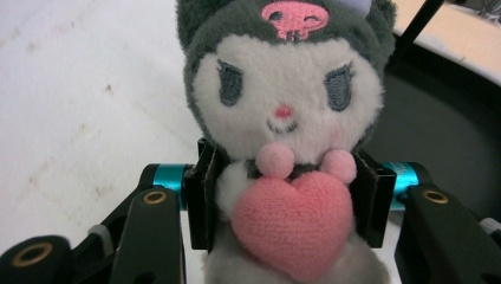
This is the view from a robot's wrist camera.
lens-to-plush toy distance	54 mm
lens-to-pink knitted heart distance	47 mm
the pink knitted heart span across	22 mm
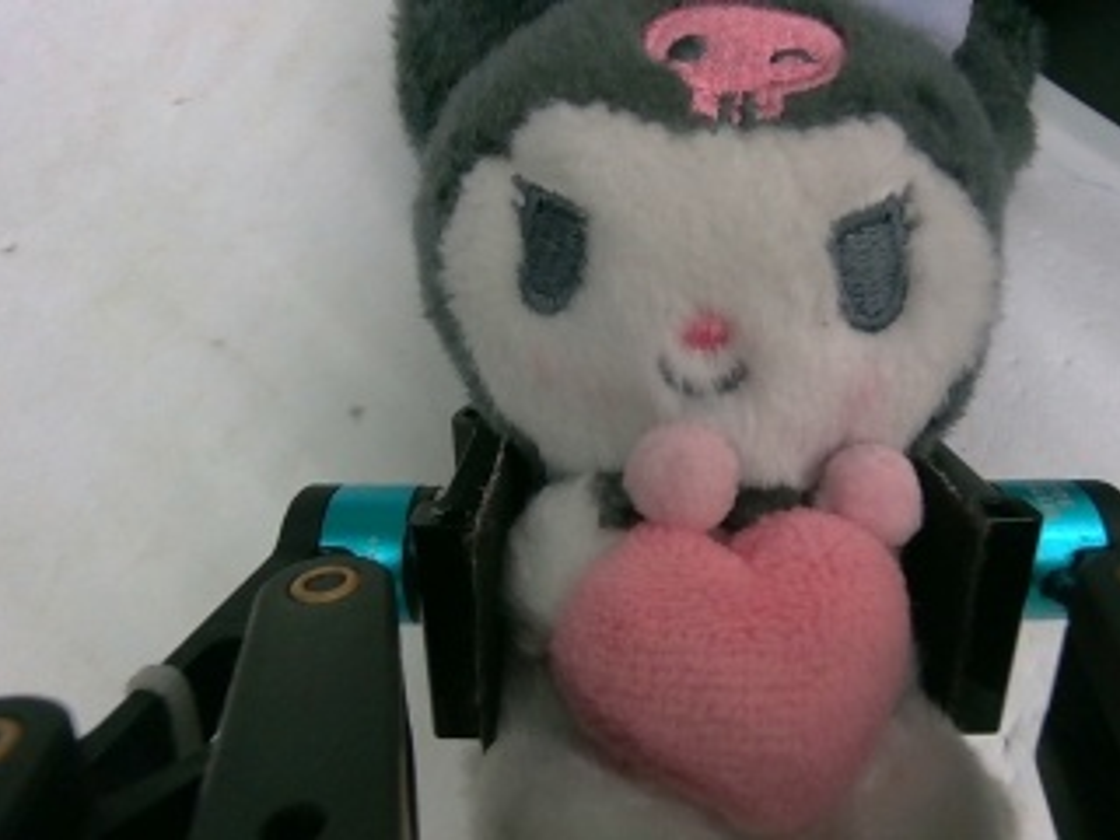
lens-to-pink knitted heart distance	51 mm
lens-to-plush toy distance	58 mm
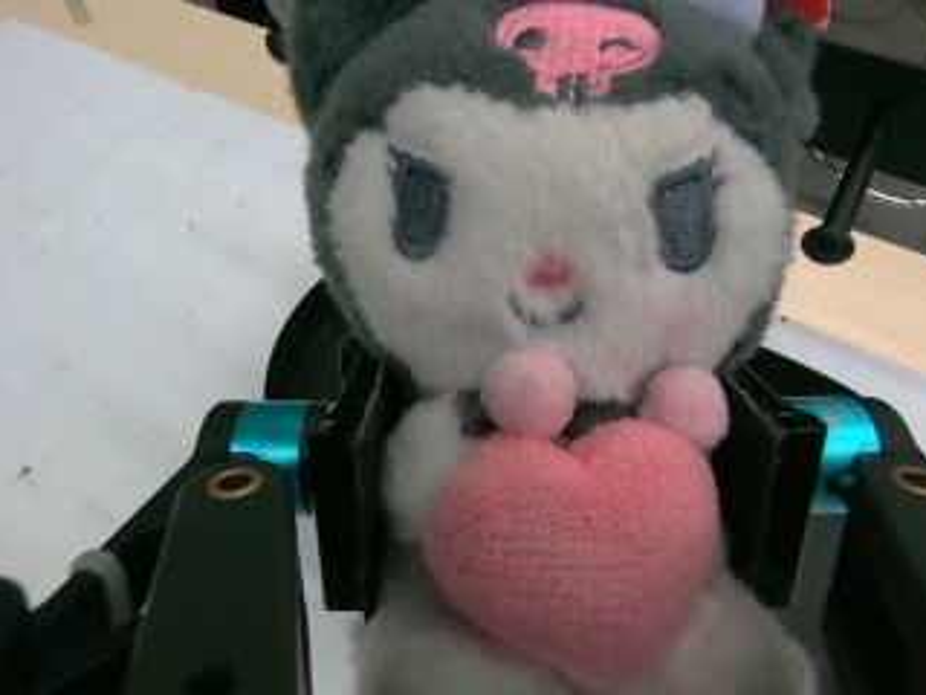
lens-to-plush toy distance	54 mm
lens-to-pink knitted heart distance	48 mm
